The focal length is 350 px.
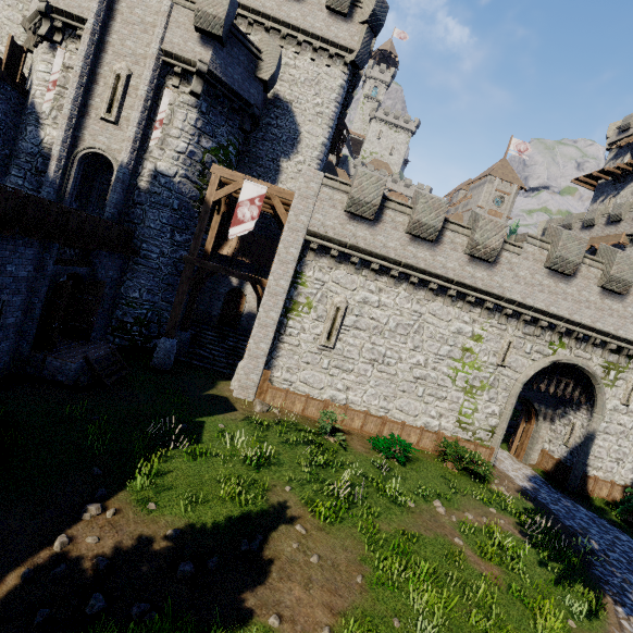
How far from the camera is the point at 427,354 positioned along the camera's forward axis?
17.2 metres

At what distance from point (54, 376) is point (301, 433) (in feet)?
29.8

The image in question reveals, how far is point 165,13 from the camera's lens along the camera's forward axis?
51.9 feet

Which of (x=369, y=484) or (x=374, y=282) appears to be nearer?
(x=369, y=484)

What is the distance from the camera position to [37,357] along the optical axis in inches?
468

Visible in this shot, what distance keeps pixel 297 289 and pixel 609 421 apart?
17.9m

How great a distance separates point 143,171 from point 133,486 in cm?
1480

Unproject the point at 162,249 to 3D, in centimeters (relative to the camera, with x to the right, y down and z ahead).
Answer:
(-788, -342, 1776)

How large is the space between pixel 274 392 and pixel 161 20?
17.9 meters

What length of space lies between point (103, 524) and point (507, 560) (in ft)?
34.6

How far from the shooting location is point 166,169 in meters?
17.1

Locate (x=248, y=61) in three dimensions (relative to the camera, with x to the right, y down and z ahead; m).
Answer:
(-3.50, -13.13, 17.82)

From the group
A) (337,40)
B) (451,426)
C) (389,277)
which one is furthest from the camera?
(337,40)

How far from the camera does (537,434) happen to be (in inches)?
818

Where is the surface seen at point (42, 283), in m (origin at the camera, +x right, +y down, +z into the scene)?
(-9.03, -1.09, 11.43)

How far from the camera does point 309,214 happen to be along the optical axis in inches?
609

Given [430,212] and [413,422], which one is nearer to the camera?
[430,212]

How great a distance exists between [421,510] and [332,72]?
23.5 meters

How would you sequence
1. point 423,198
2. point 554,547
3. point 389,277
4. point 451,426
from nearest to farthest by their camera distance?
point 554,547 → point 423,198 → point 389,277 → point 451,426

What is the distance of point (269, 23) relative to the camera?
66.5ft

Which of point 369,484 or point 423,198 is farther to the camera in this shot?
point 423,198

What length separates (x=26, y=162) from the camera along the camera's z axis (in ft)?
53.8

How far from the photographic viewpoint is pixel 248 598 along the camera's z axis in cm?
661
